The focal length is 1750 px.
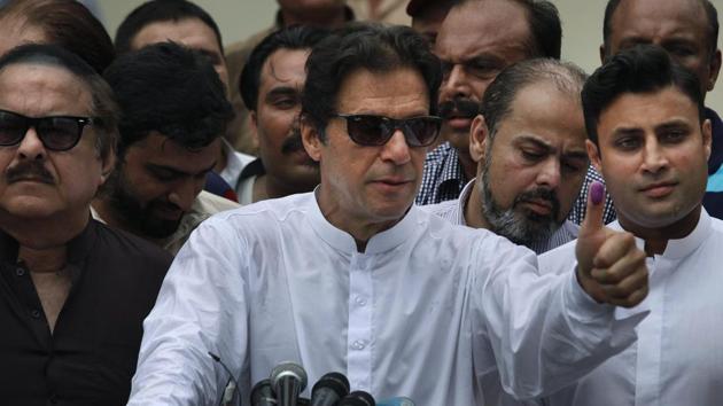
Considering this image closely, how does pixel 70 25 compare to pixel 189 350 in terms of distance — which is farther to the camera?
pixel 70 25

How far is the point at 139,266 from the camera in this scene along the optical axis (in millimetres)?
5664

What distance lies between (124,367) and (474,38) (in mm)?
2252

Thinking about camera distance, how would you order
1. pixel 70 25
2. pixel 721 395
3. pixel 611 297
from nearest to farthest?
pixel 611 297 → pixel 721 395 → pixel 70 25

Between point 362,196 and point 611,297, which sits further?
point 362,196

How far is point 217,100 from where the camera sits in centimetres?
672

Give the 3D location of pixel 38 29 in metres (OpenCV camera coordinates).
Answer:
(-1.23, -0.66, 6.69)

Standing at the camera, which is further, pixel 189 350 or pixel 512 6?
pixel 512 6

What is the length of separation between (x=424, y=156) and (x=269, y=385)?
120 centimetres

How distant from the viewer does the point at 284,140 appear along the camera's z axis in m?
7.26

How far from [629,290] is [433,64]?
4.54 feet

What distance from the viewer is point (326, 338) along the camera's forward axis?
17.0ft

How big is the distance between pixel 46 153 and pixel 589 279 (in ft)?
6.21

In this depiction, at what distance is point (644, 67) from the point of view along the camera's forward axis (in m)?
5.41

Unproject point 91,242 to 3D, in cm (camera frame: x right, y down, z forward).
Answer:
(-87, 13, 562)

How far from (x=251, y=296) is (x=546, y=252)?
3.23 feet

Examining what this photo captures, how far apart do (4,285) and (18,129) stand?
1.59ft

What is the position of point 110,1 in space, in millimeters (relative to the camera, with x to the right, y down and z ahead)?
(-1472, -1182, 10281)

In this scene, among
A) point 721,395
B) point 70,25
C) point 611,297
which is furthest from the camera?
point 70,25

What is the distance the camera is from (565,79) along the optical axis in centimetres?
632

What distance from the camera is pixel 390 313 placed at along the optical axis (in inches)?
204

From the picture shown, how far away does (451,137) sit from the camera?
22.4 feet

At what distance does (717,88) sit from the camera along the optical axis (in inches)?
346
